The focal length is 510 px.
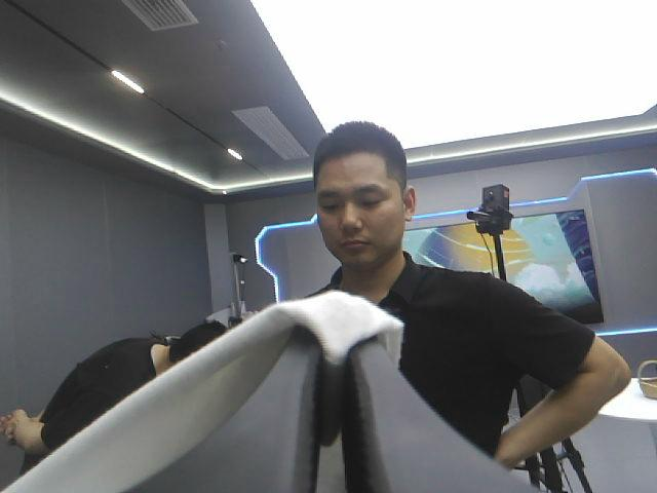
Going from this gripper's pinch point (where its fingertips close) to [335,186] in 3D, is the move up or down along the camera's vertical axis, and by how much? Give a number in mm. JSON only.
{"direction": "up", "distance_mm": 90}

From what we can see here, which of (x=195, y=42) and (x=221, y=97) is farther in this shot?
(x=221, y=97)

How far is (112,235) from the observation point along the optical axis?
3696 millimetres

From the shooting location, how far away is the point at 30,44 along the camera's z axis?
2.177 m

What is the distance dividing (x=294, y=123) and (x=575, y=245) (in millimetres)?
2627

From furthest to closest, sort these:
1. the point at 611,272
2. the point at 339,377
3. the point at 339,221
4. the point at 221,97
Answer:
1. the point at 611,272
2. the point at 221,97
3. the point at 339,221
4. the point at 339,377

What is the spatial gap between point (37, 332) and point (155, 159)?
57.36 inches

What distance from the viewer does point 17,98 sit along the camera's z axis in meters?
2.625

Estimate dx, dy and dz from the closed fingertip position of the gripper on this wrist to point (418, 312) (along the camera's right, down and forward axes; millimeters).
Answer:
(151, 119, 729)

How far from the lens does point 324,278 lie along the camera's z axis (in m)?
4.902

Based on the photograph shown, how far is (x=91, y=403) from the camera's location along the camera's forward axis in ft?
5.375

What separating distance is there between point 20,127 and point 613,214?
4.367m

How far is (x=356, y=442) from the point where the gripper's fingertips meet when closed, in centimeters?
4.3

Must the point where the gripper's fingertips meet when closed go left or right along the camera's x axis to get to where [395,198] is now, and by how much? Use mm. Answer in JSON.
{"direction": "right", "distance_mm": 109}

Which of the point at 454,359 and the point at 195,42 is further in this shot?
the point at 195,42

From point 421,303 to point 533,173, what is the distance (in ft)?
12.505

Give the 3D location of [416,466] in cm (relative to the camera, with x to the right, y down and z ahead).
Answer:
(1.1, 3.1, 6.5)

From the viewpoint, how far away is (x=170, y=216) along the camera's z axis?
4565 millimetres

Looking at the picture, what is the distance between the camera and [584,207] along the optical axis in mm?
4316

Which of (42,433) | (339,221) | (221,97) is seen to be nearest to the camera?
(339,221)

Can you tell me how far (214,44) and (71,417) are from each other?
5.316 ft

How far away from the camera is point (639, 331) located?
165.19 inches

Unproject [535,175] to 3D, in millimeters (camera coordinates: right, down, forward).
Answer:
(1746, -400, 4283)

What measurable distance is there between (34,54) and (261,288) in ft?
10.571

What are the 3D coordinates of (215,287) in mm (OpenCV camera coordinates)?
(-1168, 669, 5279)

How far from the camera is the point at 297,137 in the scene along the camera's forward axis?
3656 millimetres
